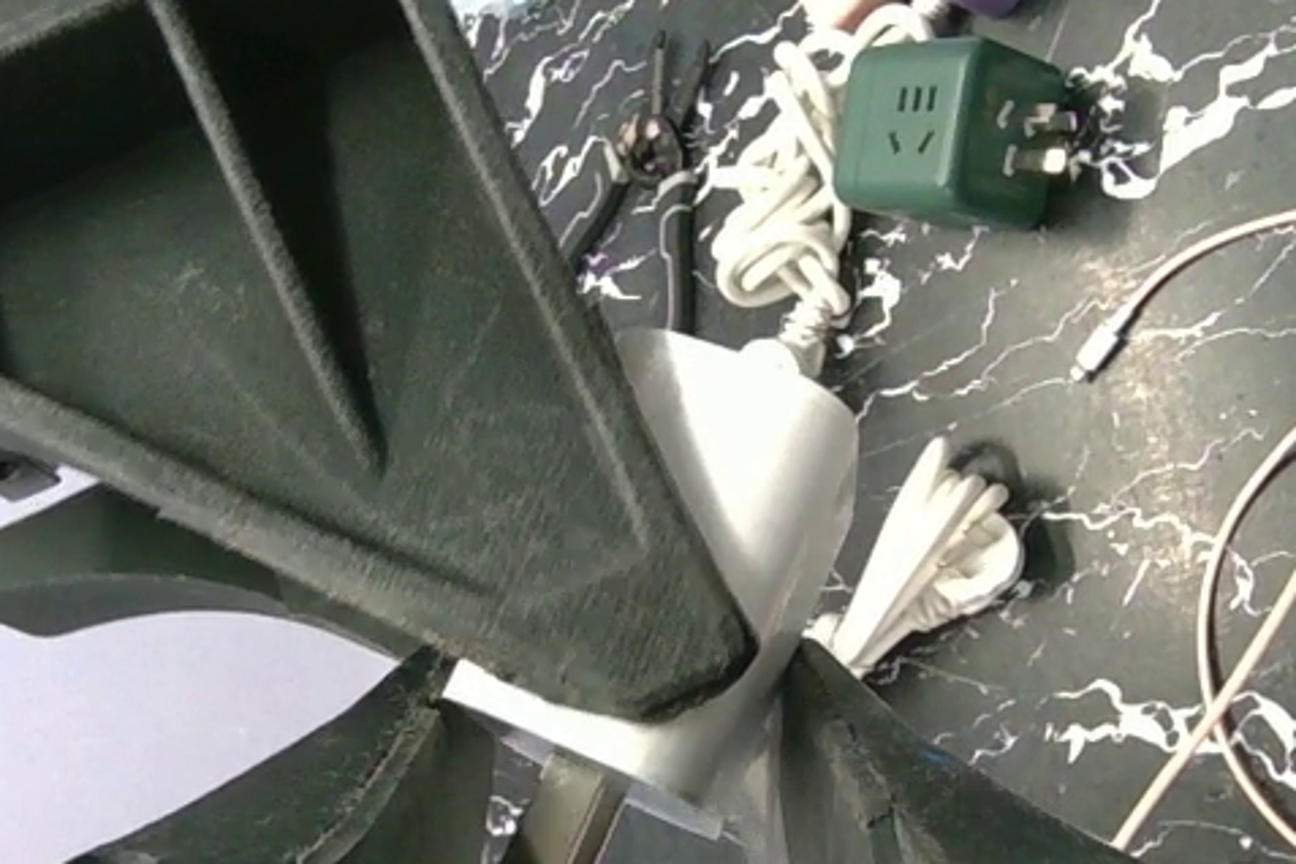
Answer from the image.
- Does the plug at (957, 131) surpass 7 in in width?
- no
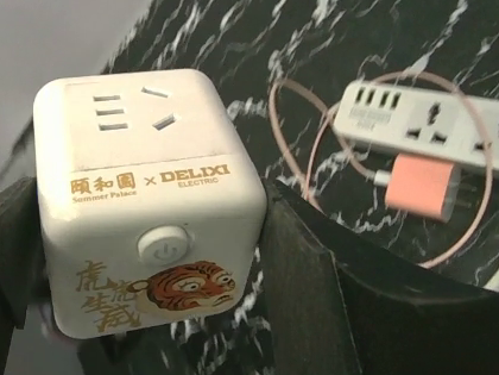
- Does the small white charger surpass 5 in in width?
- no
